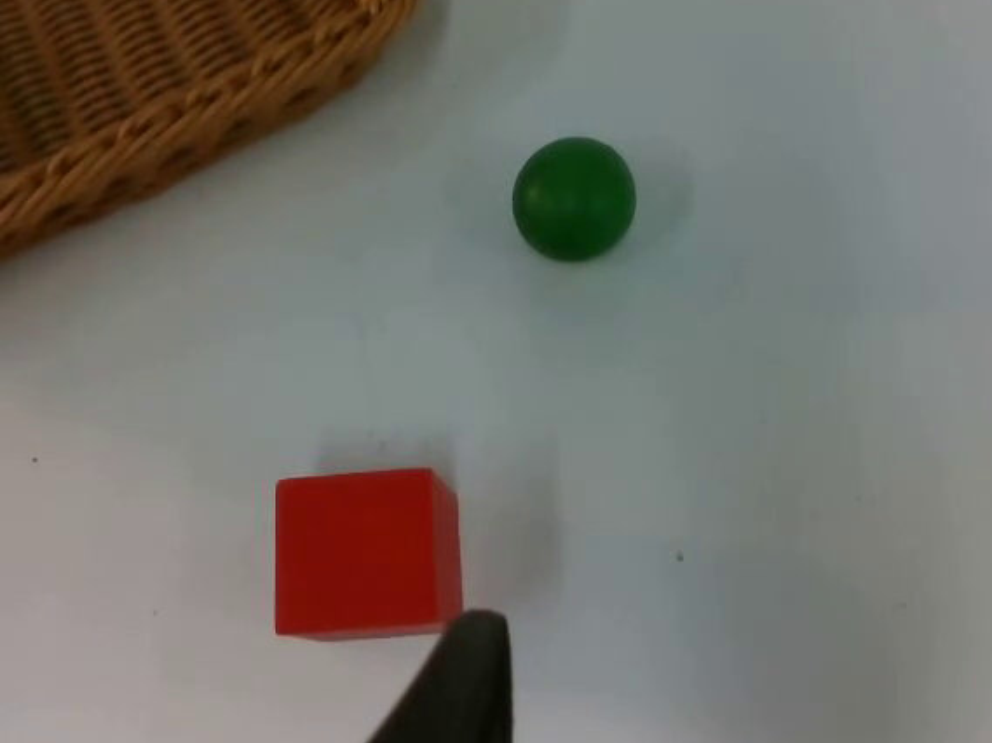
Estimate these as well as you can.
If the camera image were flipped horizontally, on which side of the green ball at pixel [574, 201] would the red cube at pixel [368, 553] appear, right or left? right
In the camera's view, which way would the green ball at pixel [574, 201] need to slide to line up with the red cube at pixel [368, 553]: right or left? left
